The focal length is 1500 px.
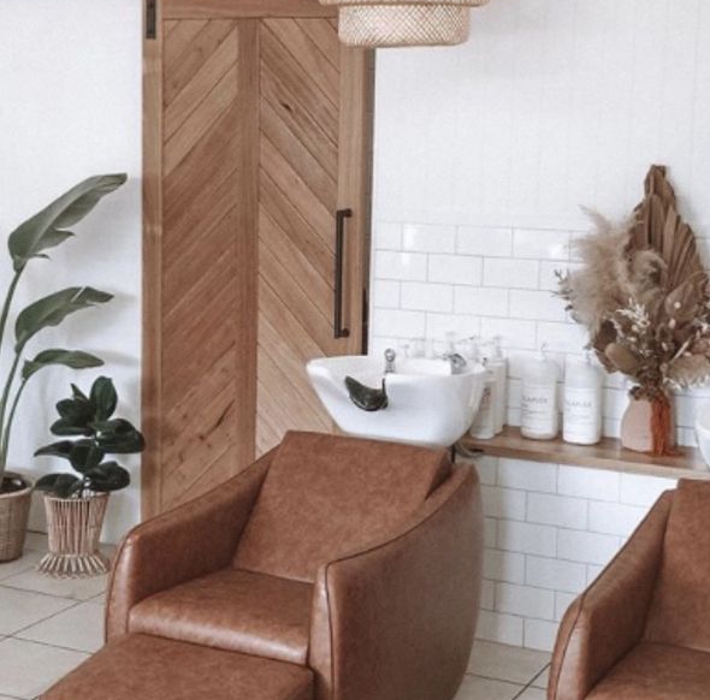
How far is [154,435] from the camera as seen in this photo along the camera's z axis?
5874mm

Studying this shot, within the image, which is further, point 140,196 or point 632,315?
point 140,196

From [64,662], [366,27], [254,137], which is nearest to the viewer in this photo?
[366,27]

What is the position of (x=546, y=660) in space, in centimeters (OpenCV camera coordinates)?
(61, 99, 479)

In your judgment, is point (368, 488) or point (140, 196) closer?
point (368, 488)

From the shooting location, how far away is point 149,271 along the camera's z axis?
579 centimetres

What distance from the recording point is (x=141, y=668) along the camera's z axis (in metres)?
3.61

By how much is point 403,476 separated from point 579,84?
1.40 meters

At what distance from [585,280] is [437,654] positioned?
1226mm

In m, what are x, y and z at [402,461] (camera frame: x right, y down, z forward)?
(0.14, 0.32, 4.31)

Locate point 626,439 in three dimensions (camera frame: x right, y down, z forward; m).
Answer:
(0.84, 0.28, 4.64)

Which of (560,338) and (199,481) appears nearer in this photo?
(560,338)

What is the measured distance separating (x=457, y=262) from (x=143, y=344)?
1475 mm

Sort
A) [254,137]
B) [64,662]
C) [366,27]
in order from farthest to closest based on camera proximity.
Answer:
1. [254,137]
2. [64,662]
3. [366,27]

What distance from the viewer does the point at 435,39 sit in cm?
400

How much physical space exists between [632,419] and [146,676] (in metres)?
1.80

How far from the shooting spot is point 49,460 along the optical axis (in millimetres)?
6158

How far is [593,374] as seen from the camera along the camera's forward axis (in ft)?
15.4

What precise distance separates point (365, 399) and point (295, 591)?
628 mm

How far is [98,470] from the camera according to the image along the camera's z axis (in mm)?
5535

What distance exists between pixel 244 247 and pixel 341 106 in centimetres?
66

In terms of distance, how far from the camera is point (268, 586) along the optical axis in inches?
162

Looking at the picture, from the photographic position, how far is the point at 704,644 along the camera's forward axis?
371 cm
